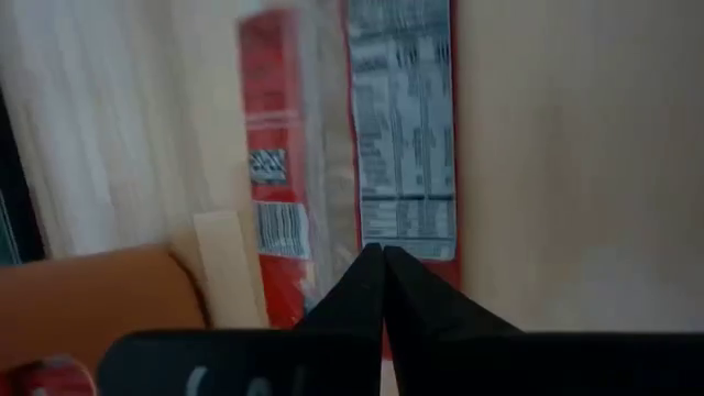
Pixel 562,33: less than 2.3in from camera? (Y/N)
N
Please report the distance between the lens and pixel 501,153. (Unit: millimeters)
Maybe 136mm.
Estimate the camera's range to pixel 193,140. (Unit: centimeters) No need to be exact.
22cm, roughly.
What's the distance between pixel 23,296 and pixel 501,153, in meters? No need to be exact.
Around 0.24m.
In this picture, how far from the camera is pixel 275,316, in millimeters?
Pixel 275,316 sits about 210mm away.
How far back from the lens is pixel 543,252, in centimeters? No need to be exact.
Its depth is about 13cm.
